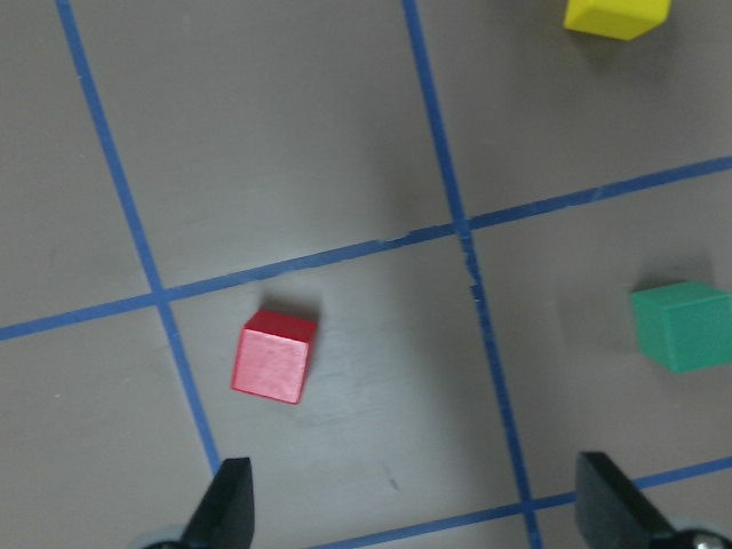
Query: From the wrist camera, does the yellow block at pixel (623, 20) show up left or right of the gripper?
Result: Right.
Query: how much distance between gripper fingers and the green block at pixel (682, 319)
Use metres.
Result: 0.285 metres.
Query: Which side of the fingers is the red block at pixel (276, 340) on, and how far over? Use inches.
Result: Left 3.1 inches.
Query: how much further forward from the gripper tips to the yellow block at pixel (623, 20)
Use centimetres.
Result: 20.3 centimetres.
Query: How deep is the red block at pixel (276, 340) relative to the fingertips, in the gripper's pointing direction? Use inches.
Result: 8.0 inches.
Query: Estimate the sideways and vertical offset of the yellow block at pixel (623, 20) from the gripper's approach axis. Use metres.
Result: Right 0.149 metres, up 0.200 metres.
